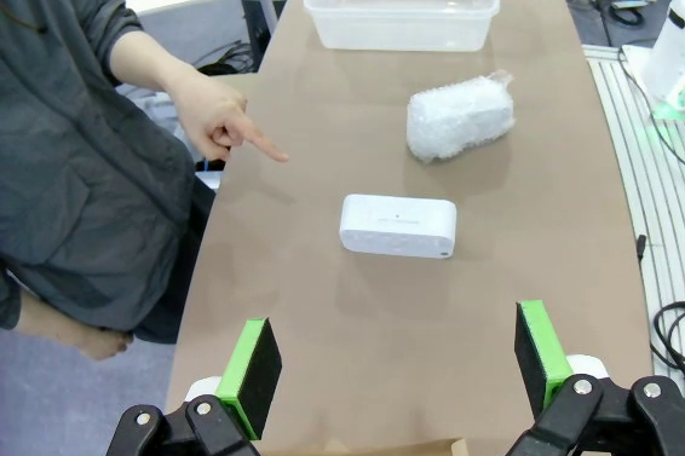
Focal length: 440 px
Prompt: Estimate the wrapped clock seen at [460, 119]'s real width, not how big it looks in the image.
Response: Best guess: 9 cm.

Prompt: Could you tell me how far apart the wrapped clock seen at [460, 119] and the white clock seen at [398, 225] really are?
Response: My estimate is 18 cm.

Prompt: how long is the wrapped clock seen at [460, 119] actually, not in the image
Response: About 15 cm.

